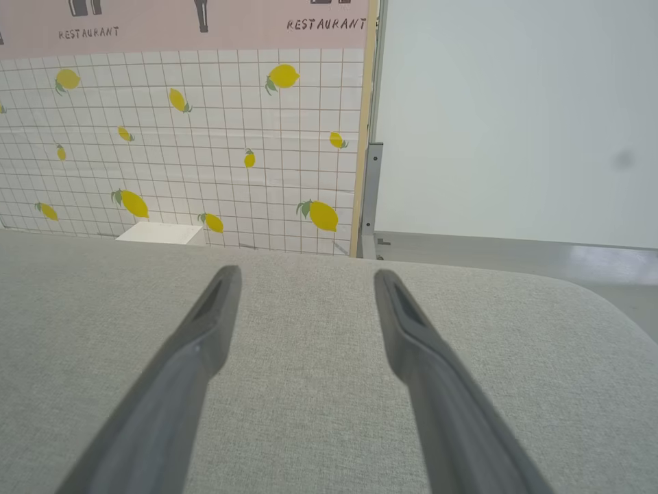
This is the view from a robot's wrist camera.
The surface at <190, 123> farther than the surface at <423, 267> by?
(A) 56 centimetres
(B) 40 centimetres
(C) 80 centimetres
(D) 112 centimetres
(B)
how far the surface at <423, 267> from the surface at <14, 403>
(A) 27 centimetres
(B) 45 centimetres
(B)
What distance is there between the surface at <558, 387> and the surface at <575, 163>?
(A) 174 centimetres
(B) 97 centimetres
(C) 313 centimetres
(B)
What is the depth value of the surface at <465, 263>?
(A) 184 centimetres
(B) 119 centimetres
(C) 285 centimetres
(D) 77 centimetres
(B)
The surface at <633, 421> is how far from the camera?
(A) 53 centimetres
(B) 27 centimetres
(B)
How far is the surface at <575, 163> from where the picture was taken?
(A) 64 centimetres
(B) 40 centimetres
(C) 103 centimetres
(C)
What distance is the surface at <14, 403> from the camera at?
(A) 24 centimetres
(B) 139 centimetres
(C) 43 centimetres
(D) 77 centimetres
(A)
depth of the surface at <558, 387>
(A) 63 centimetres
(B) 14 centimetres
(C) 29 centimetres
(C)
